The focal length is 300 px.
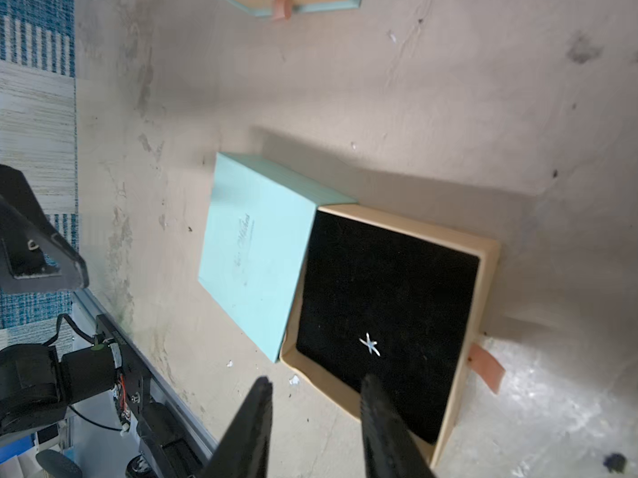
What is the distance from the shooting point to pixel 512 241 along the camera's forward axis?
0.127 m

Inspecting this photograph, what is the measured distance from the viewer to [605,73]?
0.104 meters

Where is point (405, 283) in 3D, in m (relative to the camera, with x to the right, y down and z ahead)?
(0.038, 0.018, 0.136)

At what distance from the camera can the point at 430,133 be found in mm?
143

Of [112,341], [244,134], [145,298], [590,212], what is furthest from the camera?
[112,341]

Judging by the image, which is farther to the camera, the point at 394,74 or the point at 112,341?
the point at 112,341

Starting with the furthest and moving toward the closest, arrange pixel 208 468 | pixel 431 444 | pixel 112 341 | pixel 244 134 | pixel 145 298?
pixel 112 341
pixel 145 298
pixel 244 134
pixel 431 444
pixel 208 468

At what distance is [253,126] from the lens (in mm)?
225

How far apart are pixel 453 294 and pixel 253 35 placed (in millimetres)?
212

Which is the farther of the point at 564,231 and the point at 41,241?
the point at 41,241

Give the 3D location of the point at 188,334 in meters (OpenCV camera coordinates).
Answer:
(-0.138, 0.093, 0.320)

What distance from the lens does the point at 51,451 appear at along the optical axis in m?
0.644

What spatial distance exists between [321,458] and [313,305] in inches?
4.31

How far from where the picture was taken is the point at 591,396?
0.117 metres

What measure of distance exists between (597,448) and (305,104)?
0.203 meters

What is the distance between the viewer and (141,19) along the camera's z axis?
0.337m

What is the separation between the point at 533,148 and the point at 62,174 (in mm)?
786

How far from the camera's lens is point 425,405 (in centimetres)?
13.6

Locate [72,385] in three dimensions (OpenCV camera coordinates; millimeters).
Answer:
(-321, 177, 396)

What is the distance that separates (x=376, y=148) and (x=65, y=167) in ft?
2.344

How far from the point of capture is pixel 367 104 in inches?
6.43

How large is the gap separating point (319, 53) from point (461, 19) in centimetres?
8.2

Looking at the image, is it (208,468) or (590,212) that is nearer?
(208,468)
